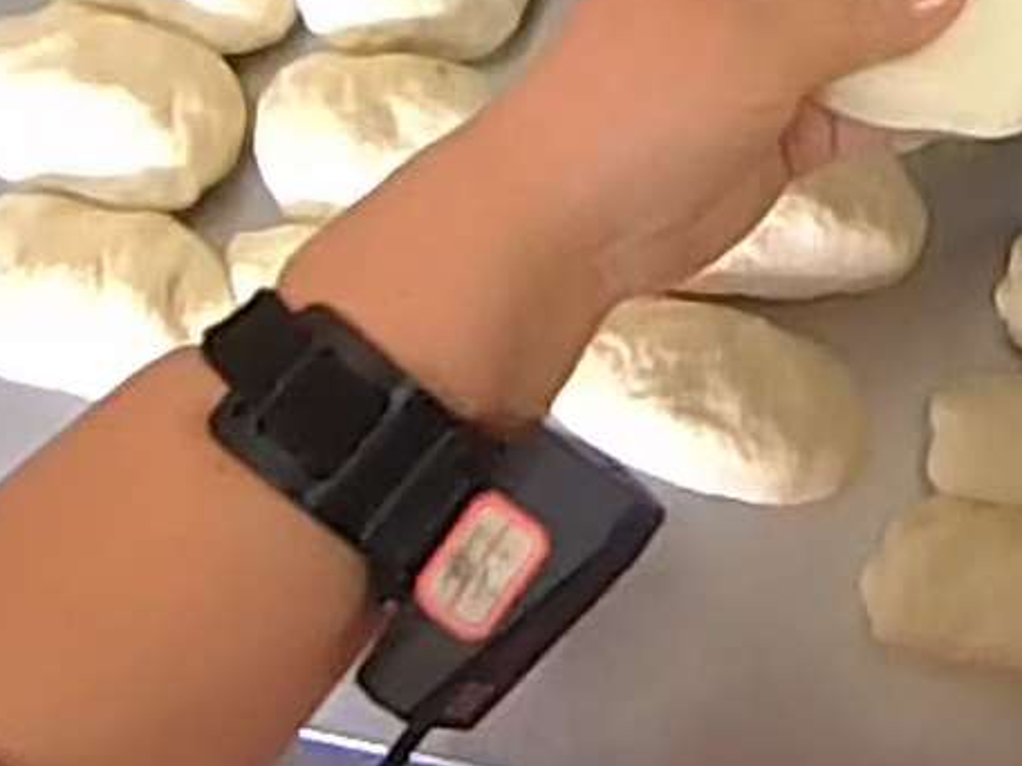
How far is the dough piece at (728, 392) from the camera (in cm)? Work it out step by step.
Opposite edges: (580, 360), (865, 444)
Actual span ≈ 9.6 cm
Span in the image = √((865 - 580)² + (444 - 360)²) = 297 px
Focal length ≈ 1710 px
Distance = focal length · actual span / span in the image = 1710 · 9.6 / 297 = 55.3 cm
